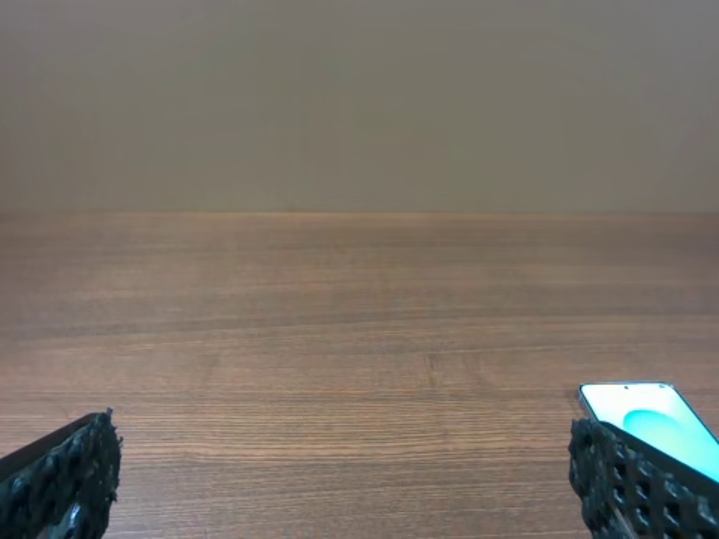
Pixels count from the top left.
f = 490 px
[INFO] distance from camera to point (x=45, y=228): 570 mm
[INFO] deeper of point (x=388, y=219) and point (x=318, y=460): Point (x=388, y=219)
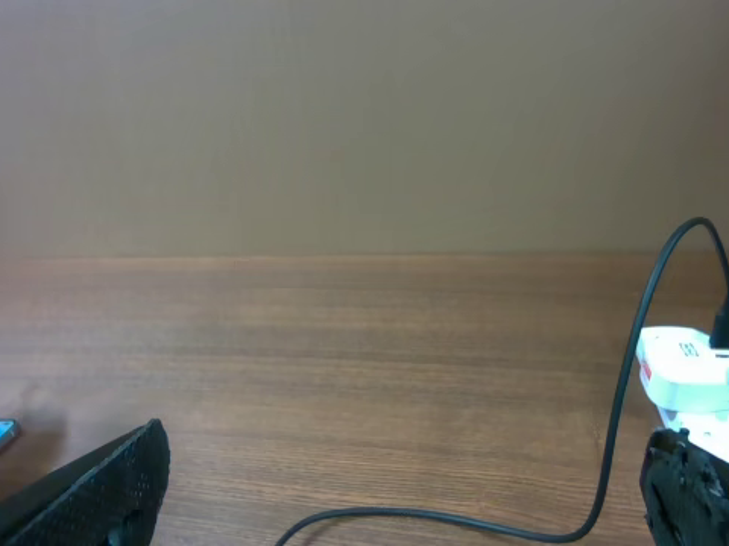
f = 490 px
[INFO] distance from camera to point (x=336, y=343): 470 mm
[INFO] deeper of point (x=17, y=76) and point (x=260, y=320): Point (x=17, y=76)
